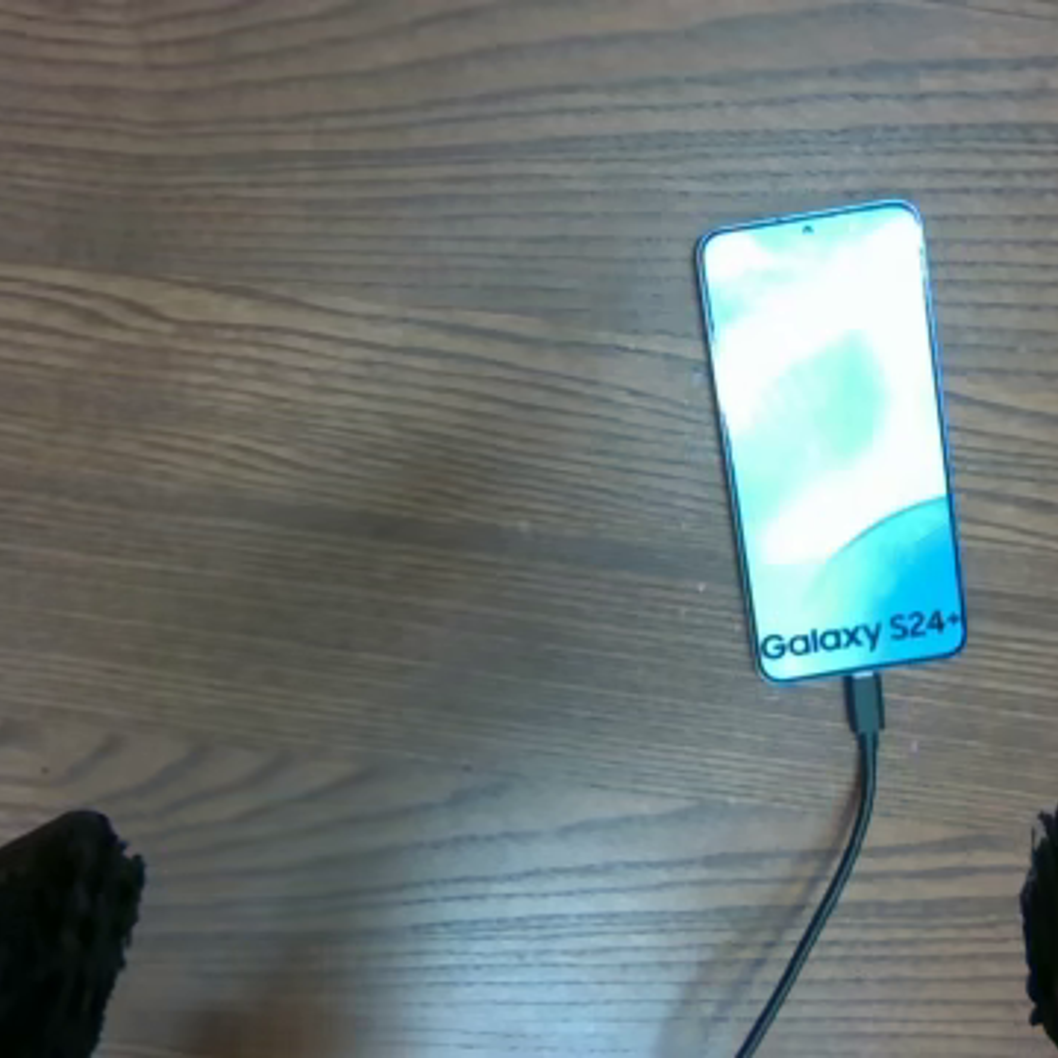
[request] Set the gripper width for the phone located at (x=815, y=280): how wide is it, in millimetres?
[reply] 75 millimetres
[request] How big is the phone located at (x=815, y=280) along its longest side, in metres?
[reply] 0.157 metres
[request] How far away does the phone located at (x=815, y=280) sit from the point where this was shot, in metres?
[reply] 0.319 metres
